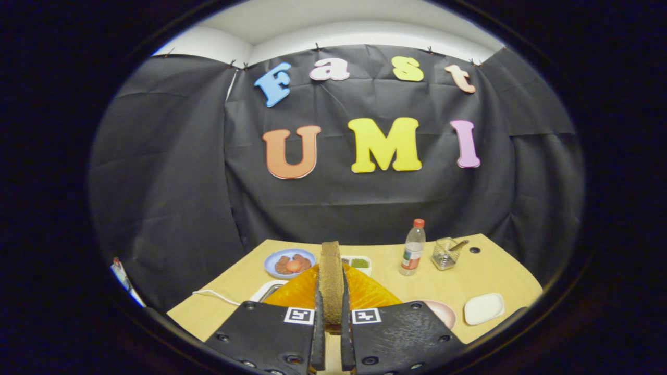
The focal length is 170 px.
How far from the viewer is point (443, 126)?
0.720 m

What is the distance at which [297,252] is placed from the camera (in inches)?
25.83

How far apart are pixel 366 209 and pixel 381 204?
8.4 centimetres

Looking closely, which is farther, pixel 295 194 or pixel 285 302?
pixel 295 194

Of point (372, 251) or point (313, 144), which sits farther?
point (313, 144)

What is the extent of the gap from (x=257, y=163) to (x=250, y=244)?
56.8 cm

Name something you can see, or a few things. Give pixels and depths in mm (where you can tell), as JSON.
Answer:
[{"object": "blue plate", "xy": [289, 262], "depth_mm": 559}, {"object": "clear bottle", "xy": [412, 254]}, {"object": "white cord", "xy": [224, 299]}, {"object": "pinkish plate", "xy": [443, 312]}, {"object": "small white dish", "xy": [483, 308]}, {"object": "small white tray", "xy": [358, 263], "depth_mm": 580}]

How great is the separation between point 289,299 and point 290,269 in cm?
52.6

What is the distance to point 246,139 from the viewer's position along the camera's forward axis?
0.812 metres

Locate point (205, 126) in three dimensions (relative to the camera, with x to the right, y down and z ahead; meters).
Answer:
(-0.721, -0.402, 0.618)

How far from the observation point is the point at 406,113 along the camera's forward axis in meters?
0.746

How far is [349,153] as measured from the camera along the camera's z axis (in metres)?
0.829

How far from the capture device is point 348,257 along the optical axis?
62.6 cm

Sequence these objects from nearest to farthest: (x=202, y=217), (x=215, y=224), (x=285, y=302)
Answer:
1. (x=285, y=302)
2. (x=202, y=217)
3. (x=215, y=224)

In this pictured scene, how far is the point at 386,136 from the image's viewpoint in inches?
31.01

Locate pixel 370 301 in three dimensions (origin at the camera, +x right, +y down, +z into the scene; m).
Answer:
(0.019, 0.074, 0.076)

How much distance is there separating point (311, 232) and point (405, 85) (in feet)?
3.608

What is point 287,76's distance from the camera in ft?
2.506
